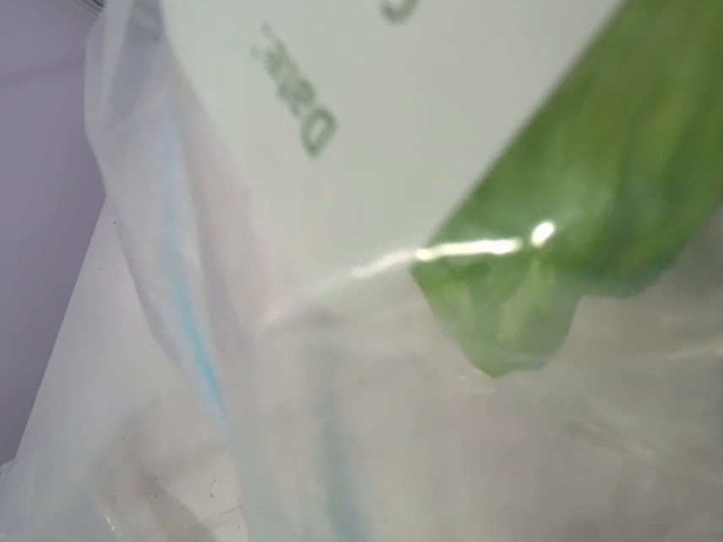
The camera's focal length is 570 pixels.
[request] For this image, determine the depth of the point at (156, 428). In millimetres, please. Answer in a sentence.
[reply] The point at (156, 428) has a depth from the camera of 298 mm.
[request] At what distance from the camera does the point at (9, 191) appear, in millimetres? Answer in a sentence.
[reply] From where the picture was taken, the point at (9, 191) is about 507 mm away.
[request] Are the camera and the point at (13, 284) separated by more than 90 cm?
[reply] no
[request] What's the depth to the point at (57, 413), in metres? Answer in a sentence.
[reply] The camera sees the point at (57, 413) at a depth of 0.428 m.
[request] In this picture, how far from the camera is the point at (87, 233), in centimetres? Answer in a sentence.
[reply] The estimated depth of the point at (87, 233) from the camera is 53.2 cm.
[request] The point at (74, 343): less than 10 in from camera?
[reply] no
